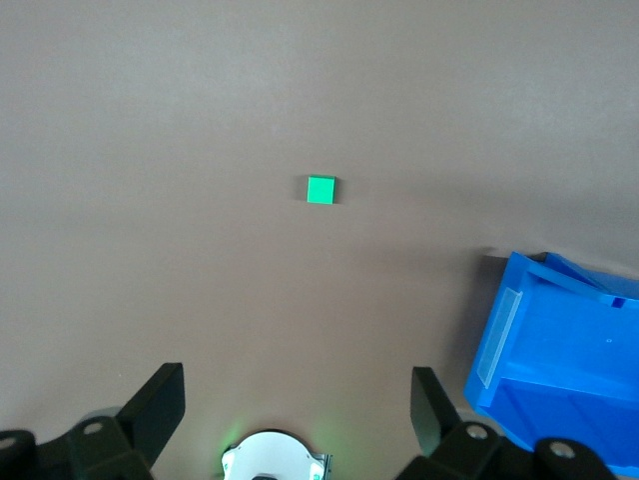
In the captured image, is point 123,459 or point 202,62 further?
point 202,62

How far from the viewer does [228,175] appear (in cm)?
56.8

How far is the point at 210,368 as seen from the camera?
664 millimetres

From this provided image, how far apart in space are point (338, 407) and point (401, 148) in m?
0.444

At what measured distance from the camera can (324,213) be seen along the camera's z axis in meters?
0.575

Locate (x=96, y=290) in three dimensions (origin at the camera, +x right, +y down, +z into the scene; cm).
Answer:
(-37.4, 7.6, 63.6)

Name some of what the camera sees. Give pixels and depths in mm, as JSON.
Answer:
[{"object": "table", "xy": [299, 404], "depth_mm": 674}]

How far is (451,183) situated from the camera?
552 millimetres

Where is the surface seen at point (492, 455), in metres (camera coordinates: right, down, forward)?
(0.043, 0.053, 0.097)

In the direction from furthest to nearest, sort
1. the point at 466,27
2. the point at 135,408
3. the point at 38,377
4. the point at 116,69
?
the point at 38,377 → the point at 116,69 → the point at 466,27 → the point at 135,408

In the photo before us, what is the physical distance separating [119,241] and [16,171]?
0.183 m

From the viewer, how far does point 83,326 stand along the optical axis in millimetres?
656

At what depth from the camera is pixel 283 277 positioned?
60.8cm

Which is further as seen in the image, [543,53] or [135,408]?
[543,53]

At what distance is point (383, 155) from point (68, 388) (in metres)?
0.684

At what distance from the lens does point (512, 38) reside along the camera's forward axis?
0.499m

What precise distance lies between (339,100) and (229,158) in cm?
17.8

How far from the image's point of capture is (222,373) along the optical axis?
2.182ft
